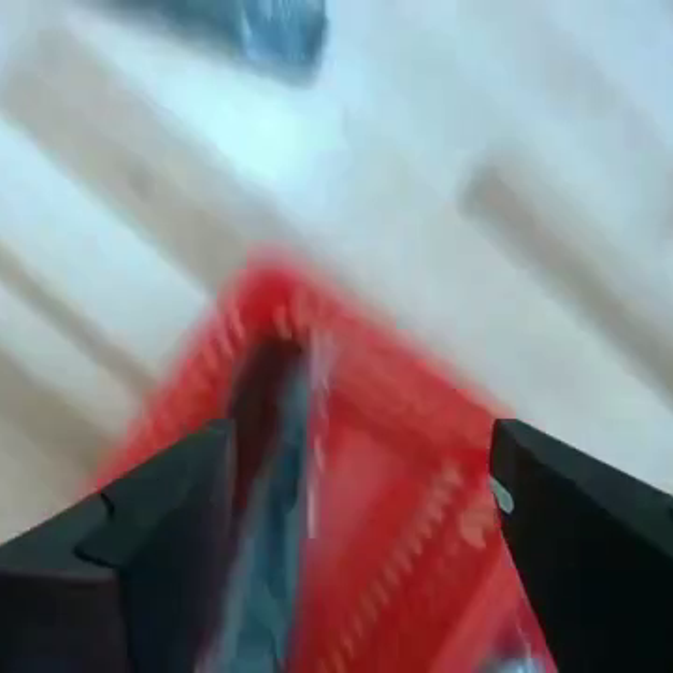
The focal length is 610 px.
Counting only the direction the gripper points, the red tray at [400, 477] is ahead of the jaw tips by 103 mm.
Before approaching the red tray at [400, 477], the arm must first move 25 mm to the right and 75 mm down.
